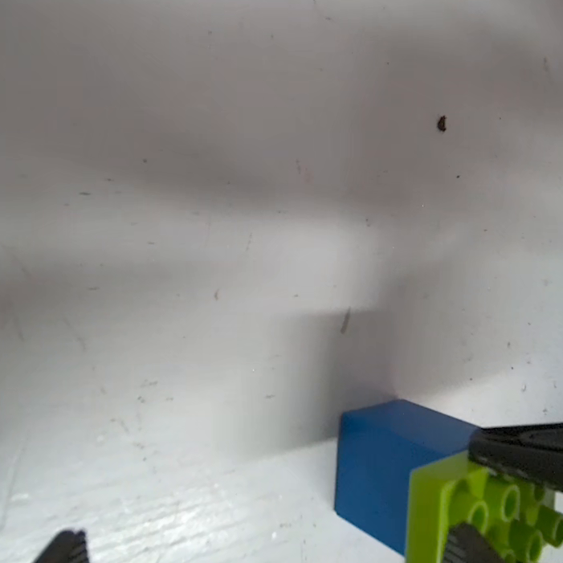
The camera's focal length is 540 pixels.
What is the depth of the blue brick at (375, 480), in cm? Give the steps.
Real size ≈ 4.2 cm
Opposite edges: (350, 523), (419, 405)
Apparent size = √((419 - 350)² + (523 - 405)²) = 137 px
Depth = focal length × real size / apparent size = 540 × 4.2 / 137 = 16.6 cm
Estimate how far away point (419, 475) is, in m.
0.133
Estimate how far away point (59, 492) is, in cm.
12.3
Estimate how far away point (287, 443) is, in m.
0.163
